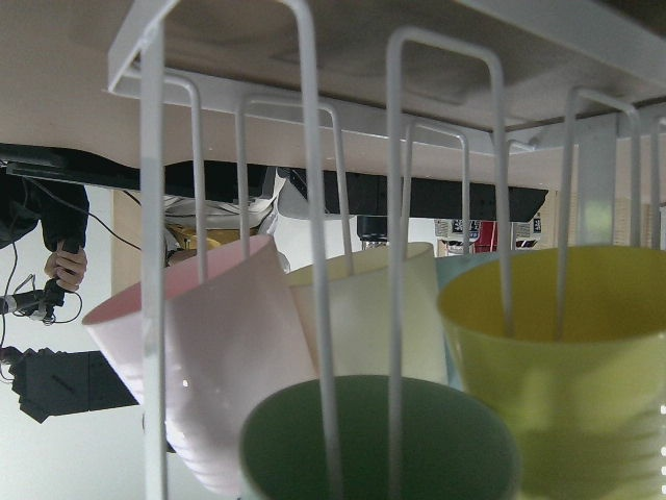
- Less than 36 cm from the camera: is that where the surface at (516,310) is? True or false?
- True.
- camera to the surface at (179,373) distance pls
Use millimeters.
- Somewhere near 154 mm.
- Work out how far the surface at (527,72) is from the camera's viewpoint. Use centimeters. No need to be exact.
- 19 cm or so.
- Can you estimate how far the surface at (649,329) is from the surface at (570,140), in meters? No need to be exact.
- It's about 0.07 m.
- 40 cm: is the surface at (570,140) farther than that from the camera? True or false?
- False.
